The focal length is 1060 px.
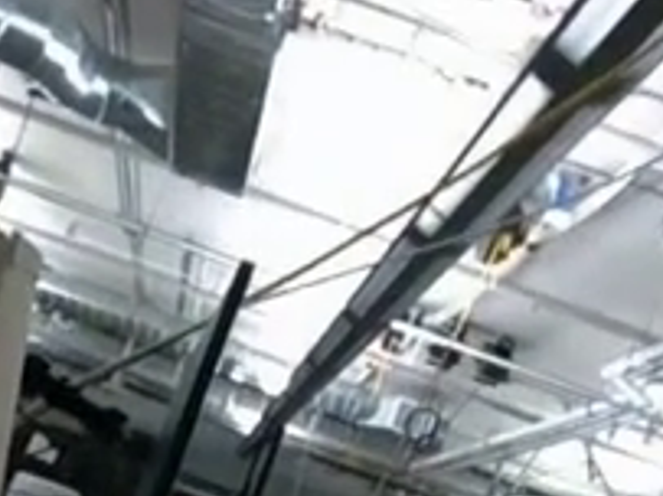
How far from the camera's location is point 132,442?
1.672 m

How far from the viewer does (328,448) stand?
17.164 ft

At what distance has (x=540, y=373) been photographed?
207.99 inches

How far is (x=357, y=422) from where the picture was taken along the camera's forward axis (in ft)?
17.247

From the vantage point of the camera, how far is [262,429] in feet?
16.856

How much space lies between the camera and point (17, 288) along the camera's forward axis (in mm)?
575
